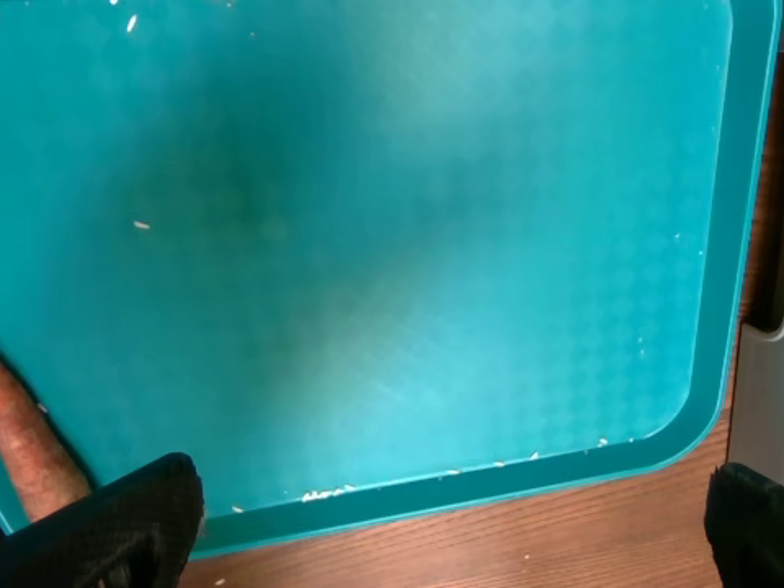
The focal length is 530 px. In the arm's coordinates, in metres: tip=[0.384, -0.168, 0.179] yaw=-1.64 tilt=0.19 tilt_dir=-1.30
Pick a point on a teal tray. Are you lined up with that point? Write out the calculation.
Teal tray: pixel (340, 231)
Going straight down, the gripper lands at: (389, 224)
Gap right in the image ≈ -0.023 m
Gap up in the image ≈ -0.003 m
Image right, in the arm's axes = (cos(yaw), sin(yaw)) = (cos(-1.64), sin(-1.64)) = (-0.069, -0.998)
Image up, in the arm's axes = (-sin(yaw), cos(yaw)) = (0.998, -0.069)
Move = gap right * image right + gap up * image up = -0.023 * (-0.069, -0.998) + (-0.003) * (0.998, -0.069) = (-0.001, 0.023) m
Target = tip + move = (0.384, -0.168) + (-0.001, 0.023) = (0.383, -0.145) m
Length of the move = sqrt((-0.001)^2 + 0.023^2) = 0.023 m
Lined up (within 0.02 m)? 0.023 >= 0.02, so no
